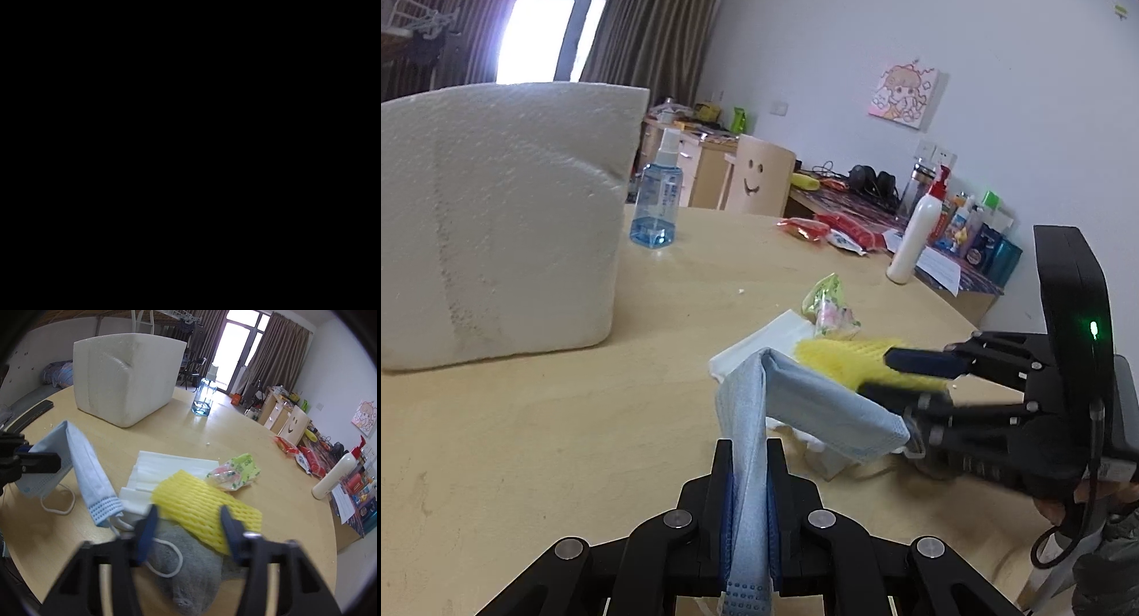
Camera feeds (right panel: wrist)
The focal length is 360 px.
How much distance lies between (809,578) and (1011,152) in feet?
4.218

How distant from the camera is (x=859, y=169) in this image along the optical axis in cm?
117.3

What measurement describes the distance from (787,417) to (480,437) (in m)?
0.153

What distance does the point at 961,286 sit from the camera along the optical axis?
2.259 ft

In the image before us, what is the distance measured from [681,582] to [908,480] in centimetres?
18.1

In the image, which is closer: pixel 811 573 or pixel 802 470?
pixel 811 573

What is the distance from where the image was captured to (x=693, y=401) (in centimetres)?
19.8

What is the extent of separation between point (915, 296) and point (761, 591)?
491mm

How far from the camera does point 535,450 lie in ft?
0.447

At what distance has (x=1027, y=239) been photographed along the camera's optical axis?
33.81 inches

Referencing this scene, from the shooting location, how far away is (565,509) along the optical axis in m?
0.119

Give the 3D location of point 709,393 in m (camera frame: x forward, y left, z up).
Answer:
(0.208, 0.031, -0.051)

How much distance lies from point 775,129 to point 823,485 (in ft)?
7.023

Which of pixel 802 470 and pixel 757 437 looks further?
pixel 802 470

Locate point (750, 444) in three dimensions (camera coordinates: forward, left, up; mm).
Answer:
(94, 2, -38)

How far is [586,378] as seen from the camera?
18.7cm

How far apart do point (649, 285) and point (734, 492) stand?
0.235 meters

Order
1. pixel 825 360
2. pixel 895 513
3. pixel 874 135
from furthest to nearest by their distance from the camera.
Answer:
pixel 874 135 → pixel 825 360 → pixel 895 513

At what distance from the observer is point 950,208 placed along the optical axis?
101.5 centimetres

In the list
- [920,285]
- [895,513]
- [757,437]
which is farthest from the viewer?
[920,285]

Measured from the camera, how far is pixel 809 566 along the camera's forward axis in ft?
0.197

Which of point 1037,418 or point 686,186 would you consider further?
point 686,186

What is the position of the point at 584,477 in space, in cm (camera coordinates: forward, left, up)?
(13.5, 8.2, -7.6)
